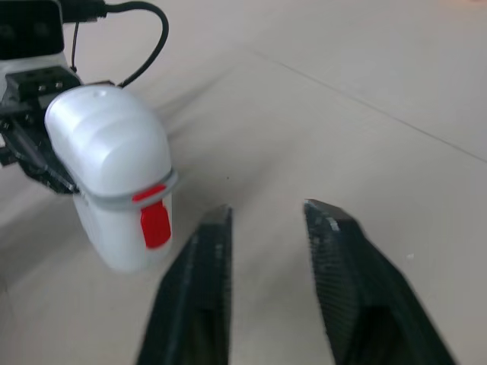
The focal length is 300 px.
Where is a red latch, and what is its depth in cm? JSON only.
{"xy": [155, 223], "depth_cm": 14.2}
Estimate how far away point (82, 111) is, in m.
0.129
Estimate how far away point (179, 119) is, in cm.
33.5
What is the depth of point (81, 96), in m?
0.135
